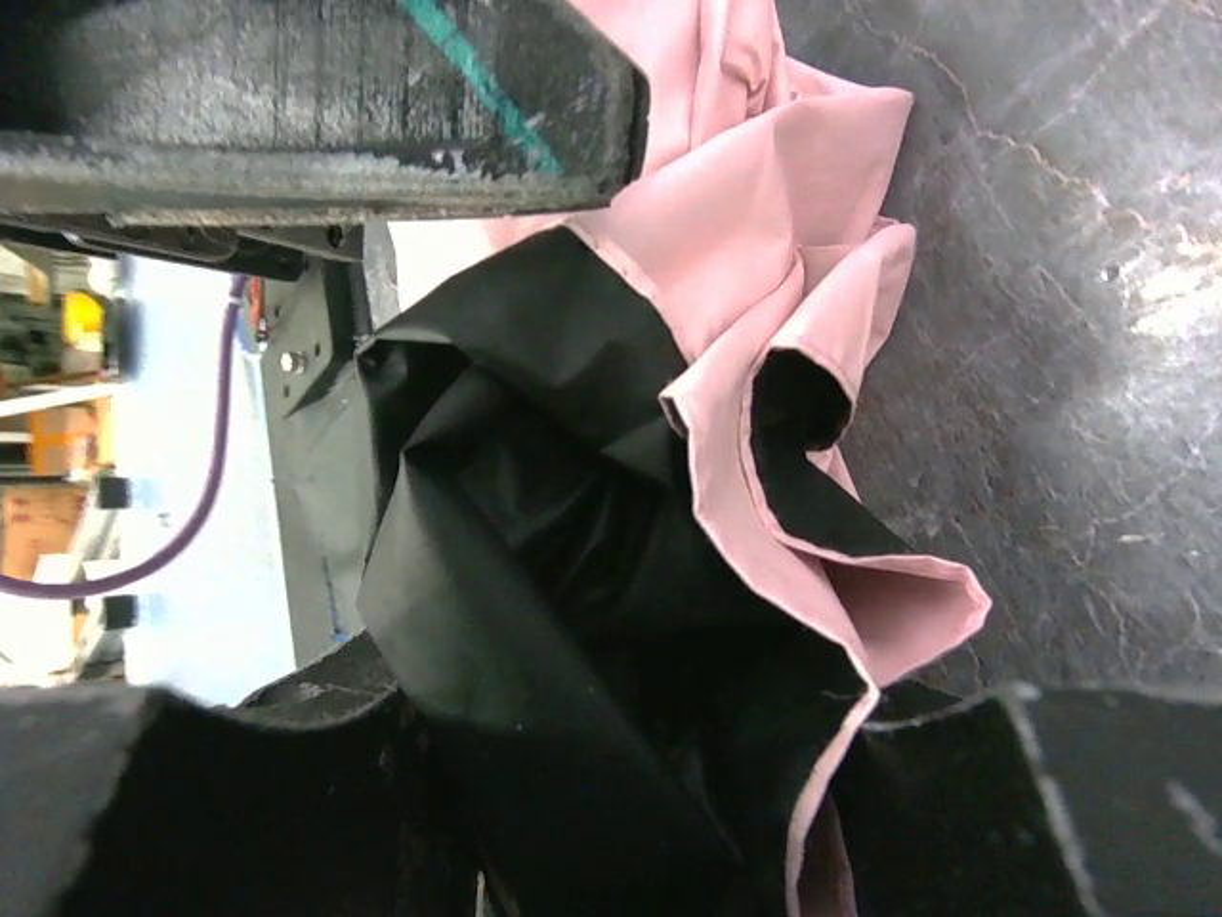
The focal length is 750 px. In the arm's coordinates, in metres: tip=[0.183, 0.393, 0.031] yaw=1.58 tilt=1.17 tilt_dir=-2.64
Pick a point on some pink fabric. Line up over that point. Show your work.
Pink fabric: at (753, 234)
Where the gripper would land: (671, 545)
Offset right in the picture: about 0.047 m
Offset up in the picture: about 0.049 m
Picture right, in the arm's axes = (cos(yaw), sin(yaw)) = (cos(1.58), sin(1.58)) = (-0.009, 1.000)
Picture up, in the arm's axes = (-sin(yaw), cos(yaw)) = (-1.000, -0.009)
Move = offset right * picture right + offset up * picture up = 0.047 * (-0.009, 1.000) + 0.049 * (-1.000, -0.009) = (-0.049, 0.047) m
Target = tip + move = (0.183, 0.393) + (-0.049, 0.047) = (0.134, 0.440) m
Distance to move = sqrt((-0.049)^2 + 0.047^2) = 0.068 m
Lined up to begin with (within 0.02 m)? 0.068 >= 0.02, so no
